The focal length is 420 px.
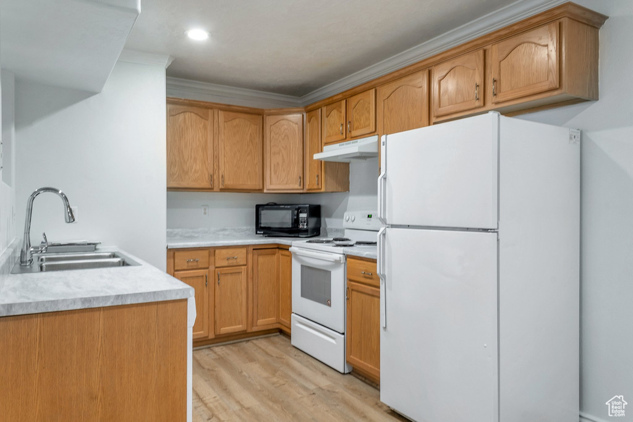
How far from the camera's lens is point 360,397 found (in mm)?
2643

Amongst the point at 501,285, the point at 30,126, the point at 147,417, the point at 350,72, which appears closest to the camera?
the point at 147,417

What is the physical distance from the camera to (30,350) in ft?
3.96

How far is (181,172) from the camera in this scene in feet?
12.0

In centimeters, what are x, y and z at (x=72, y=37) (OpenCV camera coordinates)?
(-110, -78, 190)

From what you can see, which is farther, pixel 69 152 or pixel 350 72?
pixel 350 72

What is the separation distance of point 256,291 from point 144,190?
129 centimetres

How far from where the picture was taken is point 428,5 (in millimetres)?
2469

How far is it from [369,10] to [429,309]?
1.77m

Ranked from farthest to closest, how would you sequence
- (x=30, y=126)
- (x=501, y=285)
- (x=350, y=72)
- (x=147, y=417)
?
(x=350, y=72)
(x=30, y=126)
(x=501, y=285)
(x=147, y=417)

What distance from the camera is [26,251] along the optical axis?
2.07 meters

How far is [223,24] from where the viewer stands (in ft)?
8.98

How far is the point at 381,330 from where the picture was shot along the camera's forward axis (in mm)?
2461

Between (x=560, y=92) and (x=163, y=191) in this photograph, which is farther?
(x=163, y=191)

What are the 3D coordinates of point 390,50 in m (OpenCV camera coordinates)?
(0.56, -1.22, 3.22)

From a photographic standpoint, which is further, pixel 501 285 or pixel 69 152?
pixel 69 152

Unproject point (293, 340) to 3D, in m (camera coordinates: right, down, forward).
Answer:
(-0.20, 1.10, 3.58)

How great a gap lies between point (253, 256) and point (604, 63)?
9.24 ft

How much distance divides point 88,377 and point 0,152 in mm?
1395

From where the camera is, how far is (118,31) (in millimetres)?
1851

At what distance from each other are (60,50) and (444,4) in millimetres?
2079

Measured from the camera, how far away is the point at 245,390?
2740 mm

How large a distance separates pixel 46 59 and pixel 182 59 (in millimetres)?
1275
